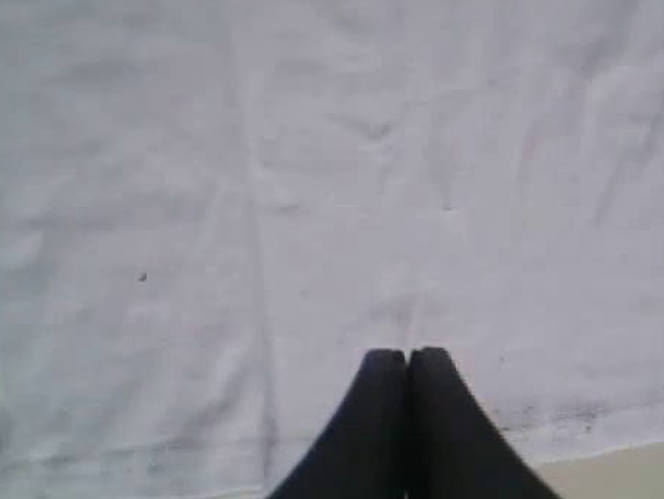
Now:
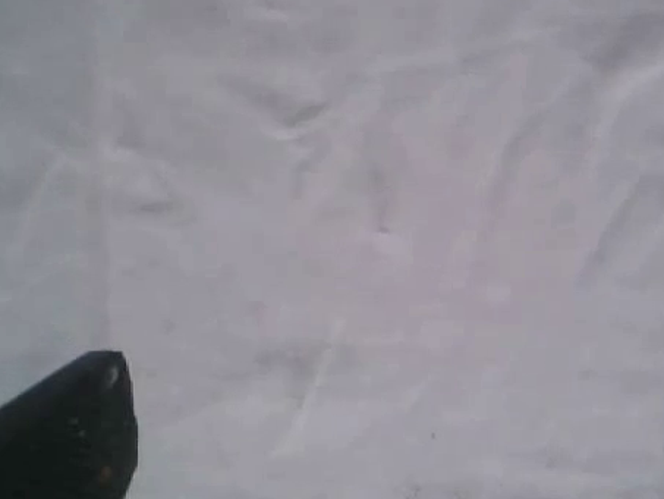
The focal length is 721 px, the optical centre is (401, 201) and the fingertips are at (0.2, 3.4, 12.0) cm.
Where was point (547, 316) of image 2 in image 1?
[569, 260]
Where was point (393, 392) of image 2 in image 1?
[469, 328]
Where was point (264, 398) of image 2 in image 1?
[379, 341]
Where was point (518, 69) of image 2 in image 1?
[524, 84]
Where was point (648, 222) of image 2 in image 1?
[631, 182]
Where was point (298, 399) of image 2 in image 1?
[402, 340]
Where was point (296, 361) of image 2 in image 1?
[398, 311]
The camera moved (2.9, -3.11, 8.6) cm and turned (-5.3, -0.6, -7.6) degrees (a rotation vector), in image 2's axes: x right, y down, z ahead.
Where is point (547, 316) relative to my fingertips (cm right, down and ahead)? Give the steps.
In image 1: (569, 260)
Lens distortion: small
With the camera's turn undone = (569, 260) rotated by (5.3, 0.6, 7.6) degrees = (571, 216)
Shift in y = 216 - 316 = -100 px
Pixels from centre = 216 - 201 = 15 px
Depth = (focal length * move down - pixels from centre * move ahead) / shift = (721 * (-3.11) - 15 * 8.6) / (-100) = (-2242.31 - 129) / (-100) = -2371.31 / (-100) = 23.7 cm
Right of the camera = (x - centre x) * depth / focal length = (547 - 401) * 23.7 / 721 = 4.8 cm
Down from the camera = (y - centre y) * depth / focal length = (316 - 201) * 23.7 / 721 = 3.8 cm
From the fingertips = (right, down, depth) - fingertips = (4.8, 3.8, 23.7) - (0.2, 3.4, 12.0) = (4.6, 0.4, 11.7) cm
Is that point where the fingertips would close? no
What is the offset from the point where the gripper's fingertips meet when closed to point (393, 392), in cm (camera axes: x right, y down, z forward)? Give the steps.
In image 1: (469, 328)
Lens distortion: small
With the camera's turn undone = (469, 328) rotated by (5.3, 0.6, 7.6) degrees = (463, 269)
Shift in y = 269 - 392 = -123 px
Pixels from centre = 269 - 201 = 68 px
Depth = (focal length * move down - pixels from centre * move ahead) / shift = (721 * (-3.11) - 68 * 8.6) / (-123) = (-2242.31 - 584.8) / (-123) = -2827.11 / (-123) = 23.0 cm
Right of the camera = (x - centre x) * depth / focal length = (393 - 401) * 23.0 / 721 = -0.3 cm
Down from the camera = (y - centre y) * depth / focal length = (392 - 201) * 23.0 / 721 = 6.1 cm
From the fingertips = (right, down, depth) - fingertips = (-0.3, 6.1, 23.0) - (0.2, 3.4, 12.0) = (-0.5, 2.7, 11.0) cm
Is that point where the fingertips would close? no
